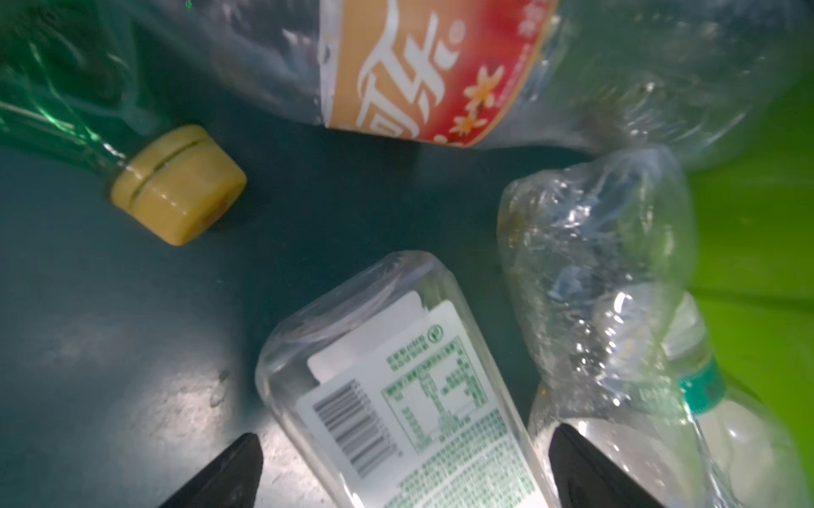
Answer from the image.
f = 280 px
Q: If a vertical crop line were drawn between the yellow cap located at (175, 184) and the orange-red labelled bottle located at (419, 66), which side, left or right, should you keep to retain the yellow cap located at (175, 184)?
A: left
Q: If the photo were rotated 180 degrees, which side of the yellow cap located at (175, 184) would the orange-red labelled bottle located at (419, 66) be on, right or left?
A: left
